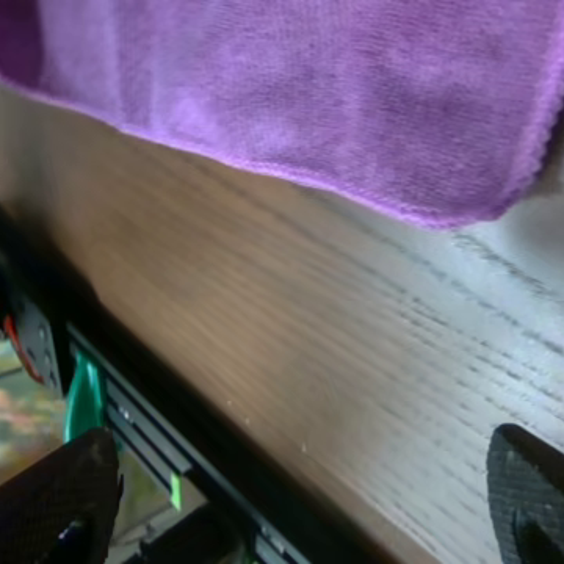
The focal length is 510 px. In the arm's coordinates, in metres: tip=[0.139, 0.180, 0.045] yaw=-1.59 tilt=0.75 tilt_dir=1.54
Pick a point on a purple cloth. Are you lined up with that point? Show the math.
Purple cloth: at (383, 101)
Spot straight below the gripper: (453, 343)
Error right in the image ≈ -0.026 m
Error up in the image ≈ 0.060 m
Image right, in the arm's axes = (cos(yaw), sin(yaw)) = (cos(-1.59), sin(-1.59)) = (-0.019, -1.000)
Image up, in the arm's axes = (-sin(yaw), cos(yaw)) = (1.000, -0.019)
Move = error right × image right + error up × image up = -0.026 × (-0.019, -1.000) + 0.060 × (1.000, -0.019) = (0.060, 0.025) m
New position = tip + move = (0.139, 0.180) + (0.060, 0.025) = (0.199, 0.205) m
Distance to move = √(0.060² + 0.025²) = 0.065 m
Lined up (within 0.02 m)? 0.065 ≥ 0.02, so no
